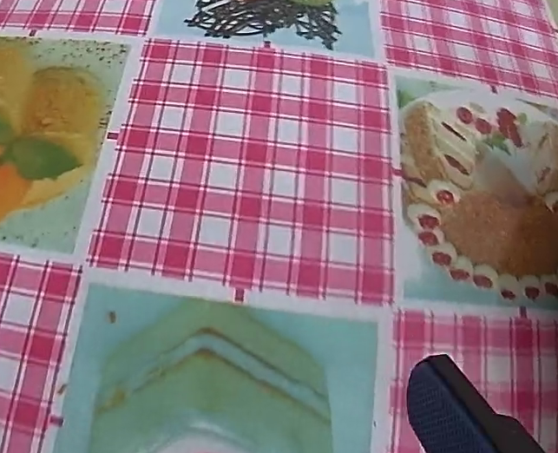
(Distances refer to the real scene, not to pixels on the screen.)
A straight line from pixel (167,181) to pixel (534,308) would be 17 centimetres long.
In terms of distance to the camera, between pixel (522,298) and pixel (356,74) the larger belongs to pixel (356,74).
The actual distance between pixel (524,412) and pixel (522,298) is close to 5 centimetres.
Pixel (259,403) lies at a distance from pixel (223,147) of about 11 centimetres.
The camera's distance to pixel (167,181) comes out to 22 centimetres.
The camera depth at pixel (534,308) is 21 centimetres.
